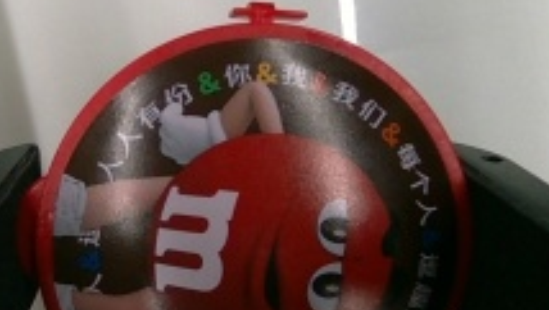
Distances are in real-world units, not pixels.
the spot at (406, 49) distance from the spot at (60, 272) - 5.0 in
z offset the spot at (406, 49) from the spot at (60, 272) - 3.9 in
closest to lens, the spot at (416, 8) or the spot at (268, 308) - the spot at (268, 308)
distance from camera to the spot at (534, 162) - 7.0 in
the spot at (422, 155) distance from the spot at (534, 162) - 4.8 in
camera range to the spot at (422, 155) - 2.9 in
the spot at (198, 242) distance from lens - 2.6 in
